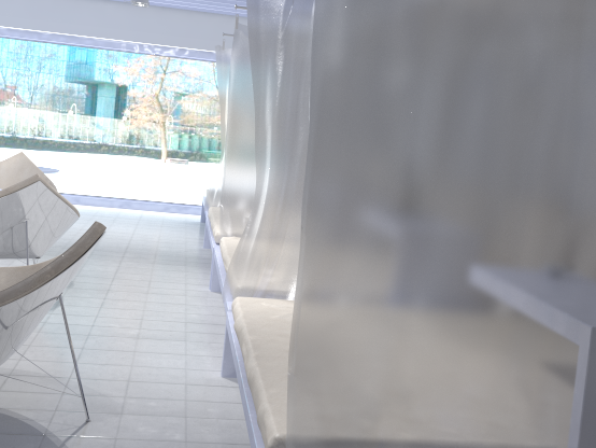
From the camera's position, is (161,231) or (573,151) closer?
(573,151)

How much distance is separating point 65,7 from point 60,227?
5915 millimetres

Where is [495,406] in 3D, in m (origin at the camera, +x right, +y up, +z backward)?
(0.50, -0.46, -2.40)

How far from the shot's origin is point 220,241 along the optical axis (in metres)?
6.52

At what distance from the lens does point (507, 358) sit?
7.81 feet

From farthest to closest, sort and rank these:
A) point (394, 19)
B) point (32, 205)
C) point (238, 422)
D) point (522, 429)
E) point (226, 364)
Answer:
point (32, 205), point (226, 364), point (238, 422), point (522, 429), point (394, 19)

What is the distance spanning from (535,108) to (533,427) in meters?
0.80

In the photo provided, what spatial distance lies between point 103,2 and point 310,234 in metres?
9.64

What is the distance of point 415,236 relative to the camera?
2314 millimetres

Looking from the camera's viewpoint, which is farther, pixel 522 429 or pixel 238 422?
pixel 238 422

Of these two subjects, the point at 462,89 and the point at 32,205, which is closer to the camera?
the point at 462,89

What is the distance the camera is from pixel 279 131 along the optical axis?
174 inches

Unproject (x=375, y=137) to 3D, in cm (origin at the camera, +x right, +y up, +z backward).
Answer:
(19, 21, -226)

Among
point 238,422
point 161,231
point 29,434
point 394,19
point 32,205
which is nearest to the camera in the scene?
point 394,19

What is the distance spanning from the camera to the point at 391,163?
2.28 m

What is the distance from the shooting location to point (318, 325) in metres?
2.32

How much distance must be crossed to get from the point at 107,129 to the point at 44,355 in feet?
29.3

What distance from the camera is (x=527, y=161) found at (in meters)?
2.33

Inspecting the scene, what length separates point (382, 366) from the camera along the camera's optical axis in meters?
2.33

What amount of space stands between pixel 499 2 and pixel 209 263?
19.3ft

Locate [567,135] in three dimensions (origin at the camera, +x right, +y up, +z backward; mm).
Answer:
(670, 220, -2332)

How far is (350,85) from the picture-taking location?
2.23 meters

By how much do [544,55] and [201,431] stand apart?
2082 mm
